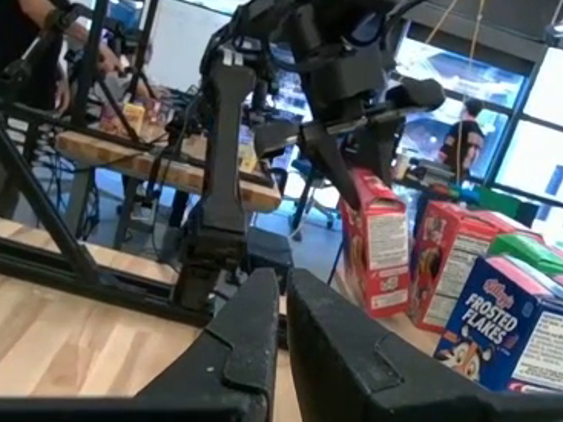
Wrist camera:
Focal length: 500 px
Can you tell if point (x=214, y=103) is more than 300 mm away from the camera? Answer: yes
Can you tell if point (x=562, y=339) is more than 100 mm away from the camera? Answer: yes
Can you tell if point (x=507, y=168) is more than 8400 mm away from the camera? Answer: no
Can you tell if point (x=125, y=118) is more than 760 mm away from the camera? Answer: yes
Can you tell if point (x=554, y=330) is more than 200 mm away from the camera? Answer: yes
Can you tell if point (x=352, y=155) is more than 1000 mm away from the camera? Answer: no
